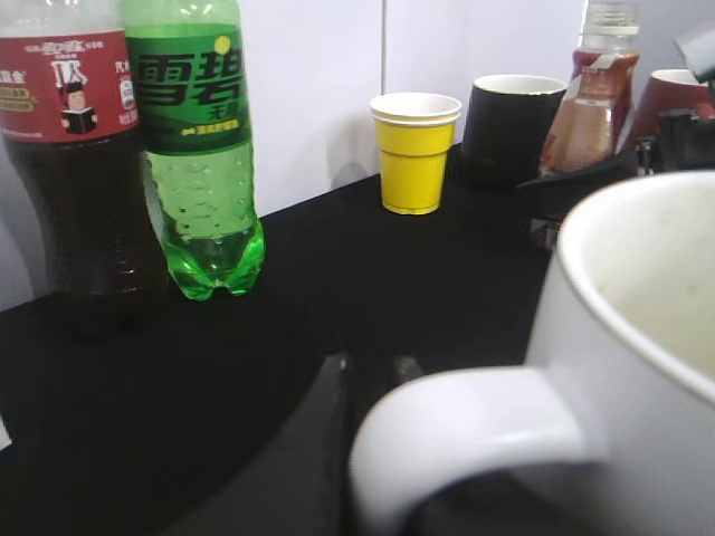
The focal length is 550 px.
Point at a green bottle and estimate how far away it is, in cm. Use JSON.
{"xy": [191, 145], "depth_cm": 28.7}
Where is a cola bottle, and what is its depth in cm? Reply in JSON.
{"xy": [69, 155], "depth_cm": 25.3}
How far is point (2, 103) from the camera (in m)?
0.241
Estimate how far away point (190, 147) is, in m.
0.287
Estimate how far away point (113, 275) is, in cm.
28.2
